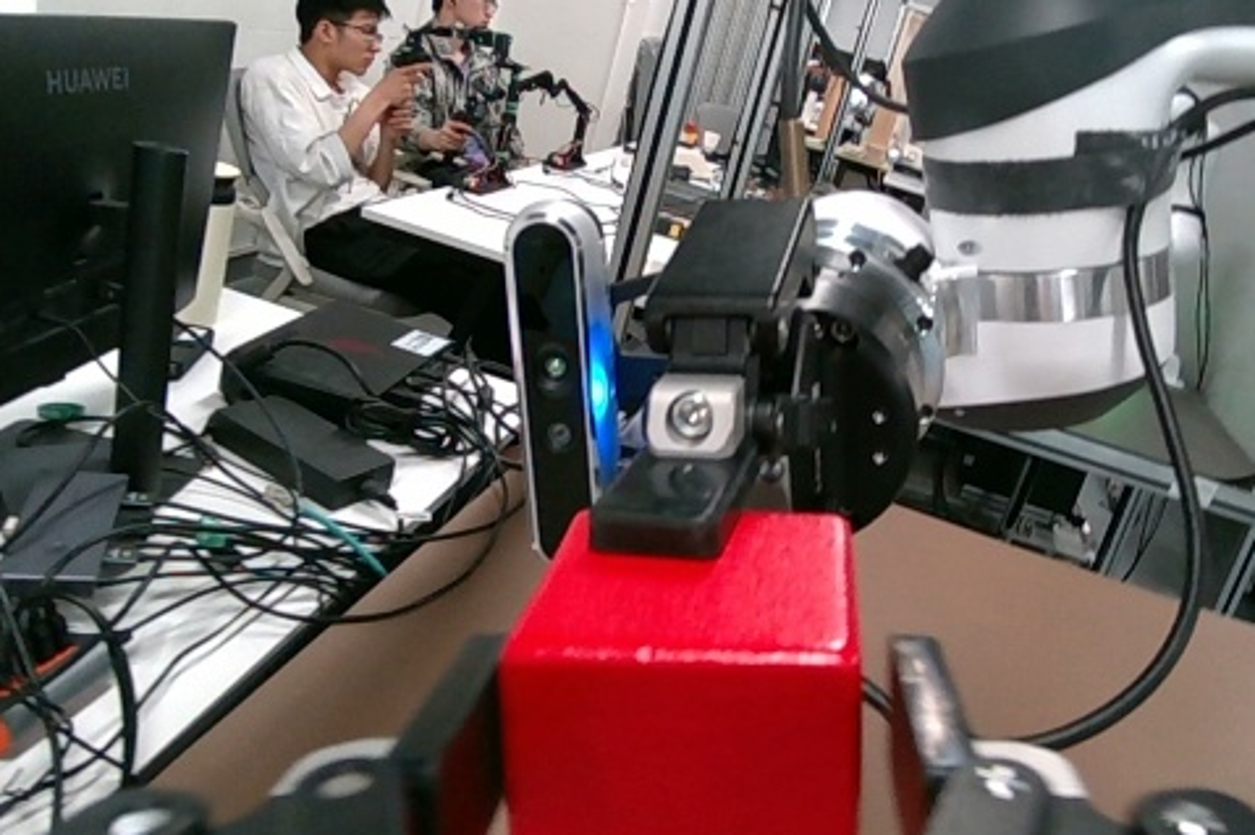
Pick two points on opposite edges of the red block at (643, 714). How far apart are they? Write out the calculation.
Physical size ≈ 4.7 cm
Opposite edges: (504, 714), (858, 714)
Size in the image = 858 - 504 = 354 px
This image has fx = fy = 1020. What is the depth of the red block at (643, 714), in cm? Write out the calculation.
Distance = focal length * physical size / size in the image = 1020 * 4.7 / 354 = 13.5 cm
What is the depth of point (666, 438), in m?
0.18
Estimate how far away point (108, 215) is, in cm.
91.2
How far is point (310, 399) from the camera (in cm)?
113.5
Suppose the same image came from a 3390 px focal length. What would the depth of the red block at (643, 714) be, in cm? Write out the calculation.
Distance = focal length * physical size / size in the image = 3390 * 4.7 / 354 = 45.0 cm
